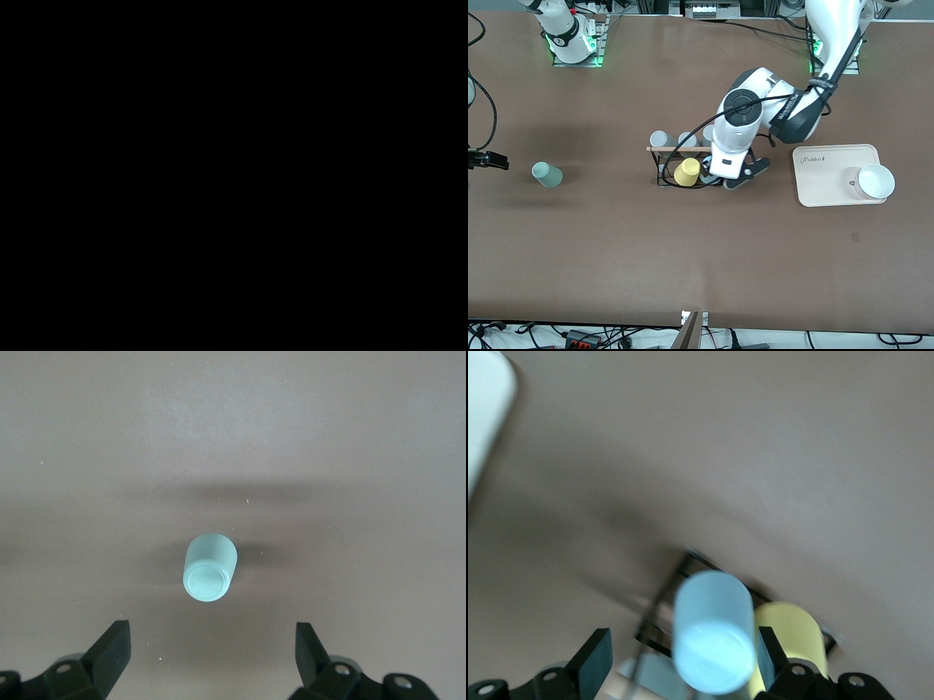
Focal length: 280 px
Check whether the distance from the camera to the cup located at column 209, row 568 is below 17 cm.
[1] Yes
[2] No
2
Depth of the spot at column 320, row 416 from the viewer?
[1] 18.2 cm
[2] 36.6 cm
2
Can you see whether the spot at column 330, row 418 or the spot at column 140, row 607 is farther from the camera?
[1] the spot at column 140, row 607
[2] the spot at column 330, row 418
1
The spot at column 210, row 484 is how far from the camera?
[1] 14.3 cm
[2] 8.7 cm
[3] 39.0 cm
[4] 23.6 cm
3
